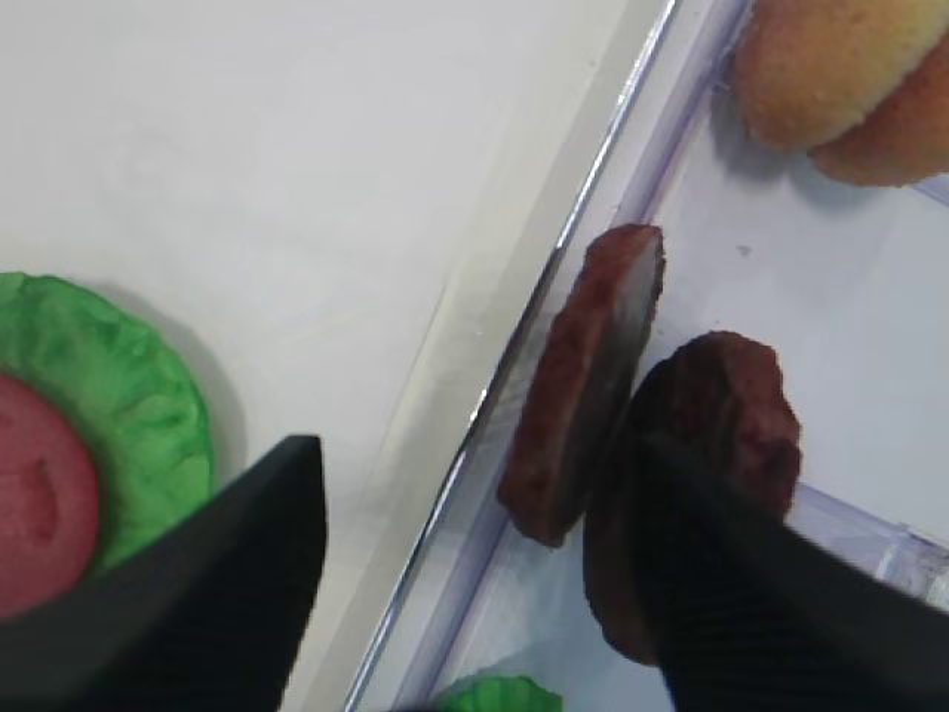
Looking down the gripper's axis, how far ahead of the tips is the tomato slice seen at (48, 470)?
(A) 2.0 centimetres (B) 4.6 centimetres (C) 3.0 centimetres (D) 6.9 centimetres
(D) 6.9 centimetres

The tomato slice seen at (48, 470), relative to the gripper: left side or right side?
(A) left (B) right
(A) left

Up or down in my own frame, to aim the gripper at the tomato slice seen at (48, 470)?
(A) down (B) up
(A) down

